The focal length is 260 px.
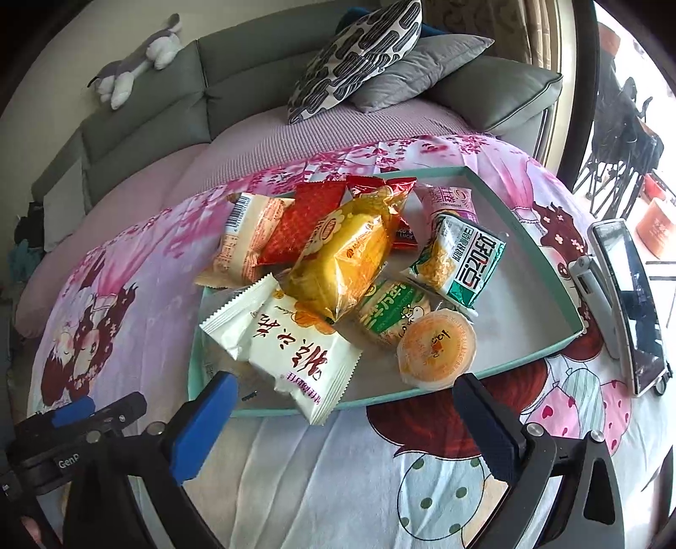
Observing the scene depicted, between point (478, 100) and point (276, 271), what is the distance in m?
0.56

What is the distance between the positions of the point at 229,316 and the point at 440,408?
0.14 metres

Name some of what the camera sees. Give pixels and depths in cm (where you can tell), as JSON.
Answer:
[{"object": "stand", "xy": [597, 304]}, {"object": "white packet", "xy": [287, 342], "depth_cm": 14.4}, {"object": "teal tray", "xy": [538, 256], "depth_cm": 17.6}]

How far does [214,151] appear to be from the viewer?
0.54 meters

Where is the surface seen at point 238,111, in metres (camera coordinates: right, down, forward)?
(-0.392, -0.694, 0.727)

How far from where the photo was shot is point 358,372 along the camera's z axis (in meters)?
0.17

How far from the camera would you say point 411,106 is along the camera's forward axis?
467 mm

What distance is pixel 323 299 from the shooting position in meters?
0.15

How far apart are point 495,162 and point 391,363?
346mm

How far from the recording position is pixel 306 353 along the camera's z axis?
0.14m

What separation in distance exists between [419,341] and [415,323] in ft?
0.04

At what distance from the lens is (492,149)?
33.2 cm

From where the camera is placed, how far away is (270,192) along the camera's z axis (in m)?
0.34

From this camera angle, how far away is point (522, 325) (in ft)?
0.55

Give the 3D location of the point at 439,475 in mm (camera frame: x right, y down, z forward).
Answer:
(58, 108, 123)

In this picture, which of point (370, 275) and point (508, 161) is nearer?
point (370, 275)

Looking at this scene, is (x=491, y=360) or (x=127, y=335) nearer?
(x=491, y=360)

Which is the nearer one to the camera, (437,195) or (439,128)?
(437,195)
